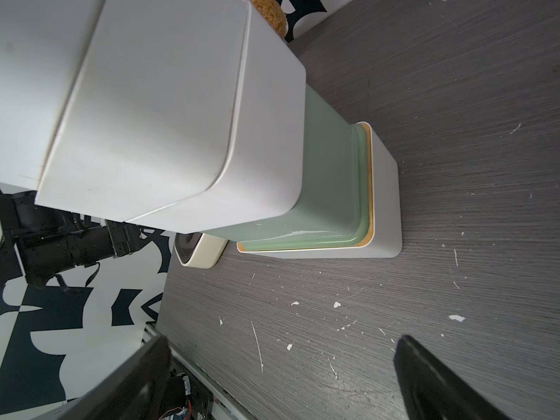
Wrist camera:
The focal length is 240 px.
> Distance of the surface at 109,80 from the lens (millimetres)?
87 millimeters
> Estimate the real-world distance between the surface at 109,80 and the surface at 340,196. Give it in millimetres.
166 millimeters
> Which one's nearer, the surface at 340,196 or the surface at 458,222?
The surface at 340,196
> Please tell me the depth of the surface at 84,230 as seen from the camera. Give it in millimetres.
399 millimeters
